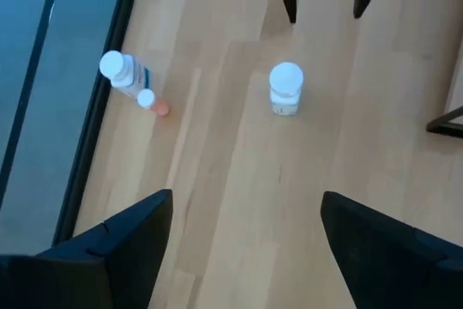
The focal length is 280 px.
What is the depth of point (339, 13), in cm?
40.6
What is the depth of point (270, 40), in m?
0.43
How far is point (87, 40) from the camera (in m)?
1.54
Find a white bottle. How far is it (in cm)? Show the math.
Position in the image: (285, 74)
Endpoints: (270, 88), (301, 88)
Apparent size = 301 − 270 = 31 px
Real size ≈ 3.6 cm
Distance = focal length × real size / apparent size = 280 × 3.6 / 31 = 32.5 cm
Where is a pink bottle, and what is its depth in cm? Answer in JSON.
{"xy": [153, 103], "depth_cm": 39.7}
